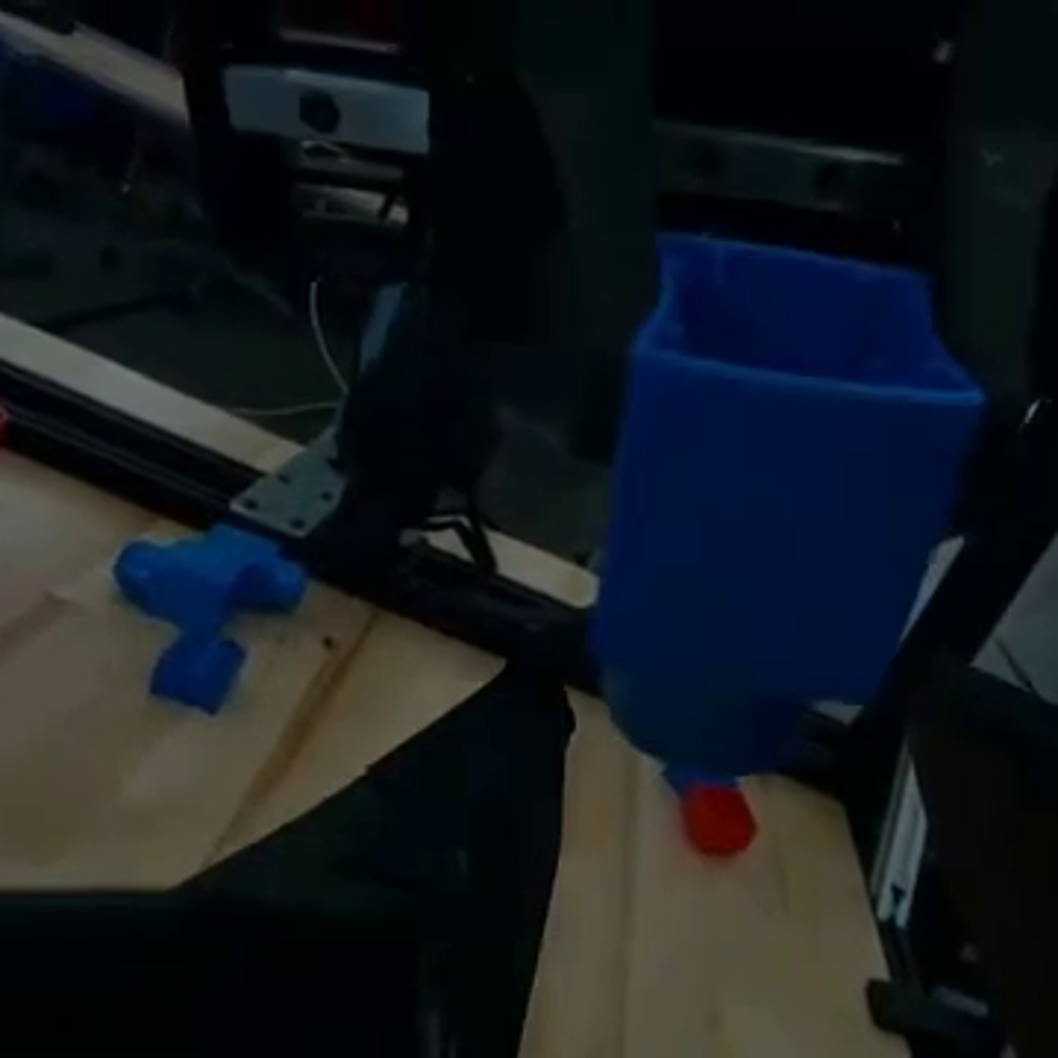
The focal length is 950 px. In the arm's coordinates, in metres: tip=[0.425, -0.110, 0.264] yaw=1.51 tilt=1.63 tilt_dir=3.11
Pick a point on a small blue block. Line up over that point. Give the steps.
Small blue block: at (201, 662)
Where the gripper would land: (749, 702)
Offset right in the picture ≈ -0.142 m
Offset up in the picture ≈ 0.314 m
Picture right, in the arm's axes = (cos(yaw), sin(yaw)) = (cos(1.51), sin(1.51)) = (0.061, 0.998)
Picture up, in the arm's axes = (-sin(yaw), cos(yaw)) = (-0.998, 0.061)
Move = offset right · picture right + offset up · picture up = -0.142 · (0.061, 0.998) + 0.314 · (-0.998, 0.061) = (-0.322, -0.123) m
New position = tip + move = (0.425, -0.110) + (-0.322, -0.123) = (0.103, -0.233) m
Distance to move = √((-0.322)² + (-0.123)²) = 0.345 m
Lined up before the move (within 0.02 m)? 0.345 ≥ 0.02, so no
